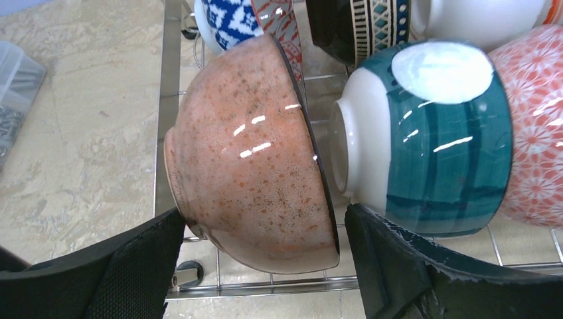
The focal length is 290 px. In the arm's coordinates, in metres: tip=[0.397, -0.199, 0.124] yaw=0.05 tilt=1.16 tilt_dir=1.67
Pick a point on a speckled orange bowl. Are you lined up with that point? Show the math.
Speckled orange bowl: at (247, 179)
Spot straight below the gripper: (270, 210)
Offset right in the image: about -0.001 m
Offset up in the image: about 0.005 m
Image right, in the arm's axes = (cos(yaw), sin(yaw)) = (cos(0.05), sin(0.05)) = (0.999, 0.050)
Image up, in the arm's axes = (-sin(yaw), cos(yaw)) = (-0.050, 0.999)
Move = offset right * image right + offset up * image up = -0.001 * (0.999, 0.050) + 0.005 * (-0.050, 0.999) = (-0.001, 0.005) m
New position = tip + move = (0.397, -0.199) + (-0.001, 0.005) = (0.396, -0.194) m
Distance to move = sqrt((-0.001)^2 + 0.005^2) = 0.005 m
Lined up (within 0.02 m)? 0.005 < 0.02, so yes
